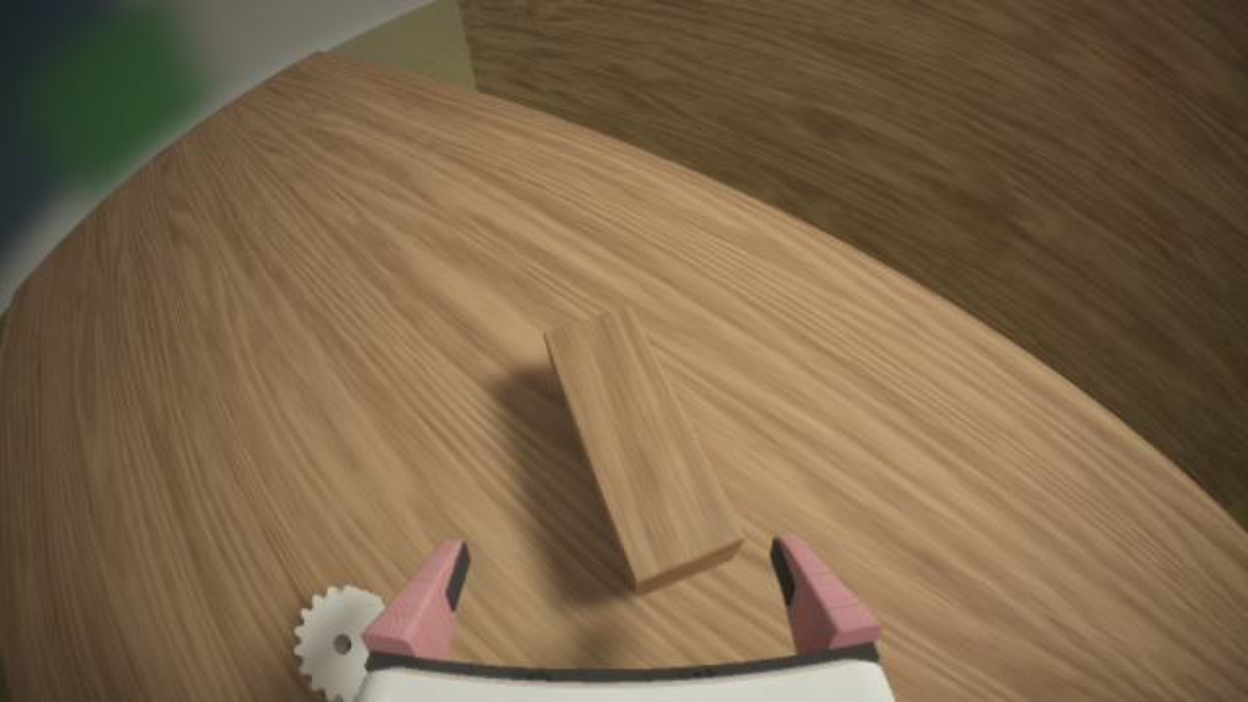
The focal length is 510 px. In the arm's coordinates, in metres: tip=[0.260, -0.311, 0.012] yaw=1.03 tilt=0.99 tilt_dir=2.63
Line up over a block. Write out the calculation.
Block: at (642, 453)
Spot straight below the gripper: (628, 589)
Offset right in the picture ≈ 0.009 m
Offset up in the picture ≈ 0.046 m
Picture right, in the arm's axes = (cos(yaw), sin(yaw)) = (cos(1.03), sin(1.03)) = (0.515, 0.857)
Picture up, in the arm's axes = (-sin(yaw), cos(yaw)) = (-0.857, 0.515)
Move = offset right × picture right + offset up × picture up = 0.009 × (0.515, 0.857) + 0.046 × (-0.857, 0.515) = (-0.035, 0.031) m
Target = tip + move = (0.260, -0.311) + (-0.035, 0.031) = (0.225, -0.280) m
Distance to move = √((-0.035)² + 0.031²) = 0.047 m
Lined up already (within 0.02 m)? 0.047 ≥ 0.02, so no
